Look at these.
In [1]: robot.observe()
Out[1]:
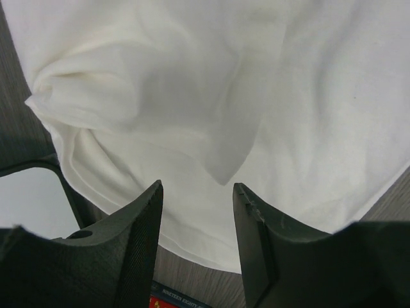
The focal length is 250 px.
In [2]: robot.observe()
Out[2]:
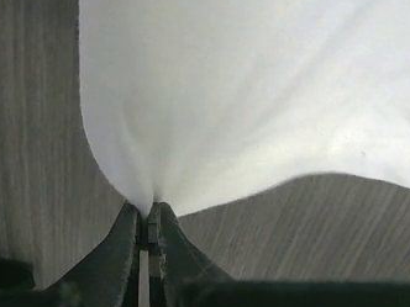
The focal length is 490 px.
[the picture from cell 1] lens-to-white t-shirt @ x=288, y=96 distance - 149 mm
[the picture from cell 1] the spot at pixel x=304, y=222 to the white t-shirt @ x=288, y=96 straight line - 103 mm
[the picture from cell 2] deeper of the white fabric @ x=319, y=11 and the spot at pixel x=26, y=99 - the spot at pixel x=26, y=99
